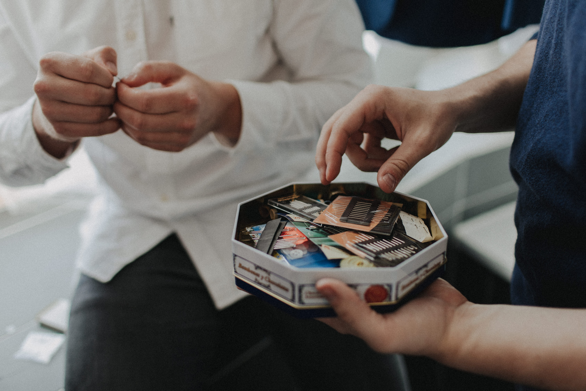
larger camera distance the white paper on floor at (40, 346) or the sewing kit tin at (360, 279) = the white paper on floor
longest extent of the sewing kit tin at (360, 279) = 174 mm
